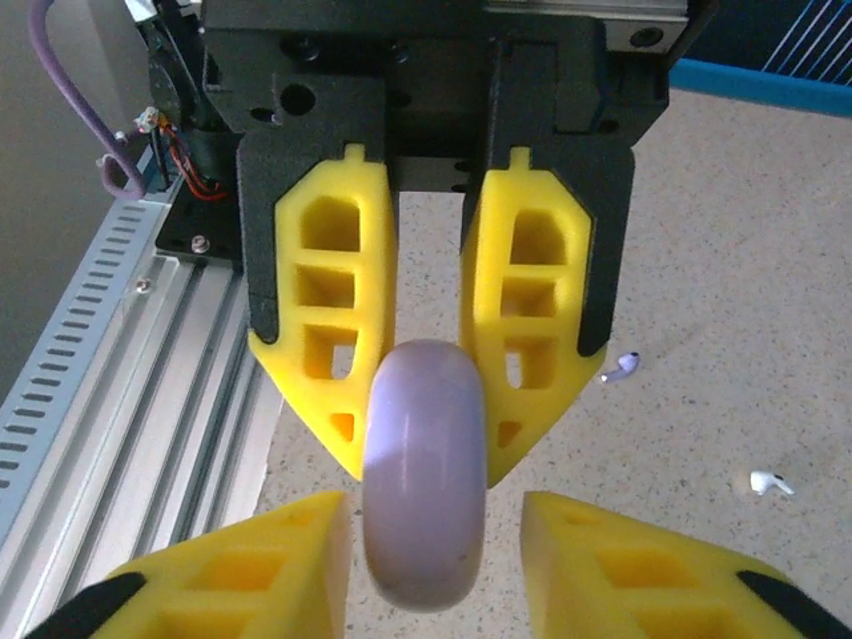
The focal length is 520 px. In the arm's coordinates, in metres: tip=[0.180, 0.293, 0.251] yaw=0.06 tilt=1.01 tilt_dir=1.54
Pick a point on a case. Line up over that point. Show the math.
Case: at (422, 481)
Where the gripper would land: (435, 518)
Error right in the picture ≈ -0.004 m
Error up in the picture ≈ 0.002 m
Picture right, in the arm's axes = (cos(yaw), sin(yaw)) = (cos(0.06), sin(0.06)) = (0.998, 0.060)
Picture up, in the arm's axes = (-sin(yaw), cos(yaw)) = (-0.060, 0.998)
Move = error right × picture right + error up × picture up = -0.004 × (0.998, 0.060) + 0.002 × (-0.060, 0.998) = (-0.004, 0.002) m
Goal = tip + move = (0.180, 0.293) + (-0.004, 0.002) = (0.176, 0.295) m
Length of the move = √((-0.004)² + 0.002²) = 0.004 m
Lined up before the move (within 0.02 m)? 0.004 < 0.02, so yes
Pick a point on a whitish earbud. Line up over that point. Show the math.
Whitish earbud: at (767, 483)
Where the gripper would land: (435, 518)
Error right in the picture ≈ 0.263 m
Error up in the picture ≈ 0.070 m
Picture right, in the arm's axes = (cos(yaw), sin(yaw)) = (cos(0.06), sin(0.06)) = (0.998, 0.060)
Picture up, in the arm's axes = (-sin(yaw), cos(yaw)) = (-0.060, 0.998)
Move = error right × picture right + error up × picture up = 0.263 × (0.998, 0.060) + 0.070 × (-0.060, 0.998) = (0.258, 0.086) m
Goal = tip + move = (0.180, 0.293) + (0.258, 0.086) = (0.438, 0.379) m
Length of the move = √(0.258² + 0.086²) = 0.272 m
Lined up before the move (within 0.02 m)? 0.272 ≥ 0.02, so no
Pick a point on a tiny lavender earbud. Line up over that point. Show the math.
Tiny lavender earbud: at (622, 365)
Where the gripper would land: (435, 518)
Error right in the picture ≈ 0.177 m
Error up in the picture ≈ 0.157 m
Picture right, in the arm's axes = (cos(yaw), sin(yaw)) = (cos(0.06), sin(0.06)) = (0.998, 0.060)
Picture up, in the arm's axes = (-sin(yaw), cos(yaw)) = (-0.060, 0.998)
Move = error right × picture right + error up × picture up = 0.177 × (0.998, 0.060) + 0.157 × (-0.060, 0.998) = (0.167, 0.167) m
Goal = tip + move = (0.180, 0.293) + (0.167, 0.167) = (0.347, 0.460) m
Length of the move = √(0.167² + 0.167²) = 0.236 m
Lined up before the move (within 0.02 m)? 0.236 ≥ 0.02, so no
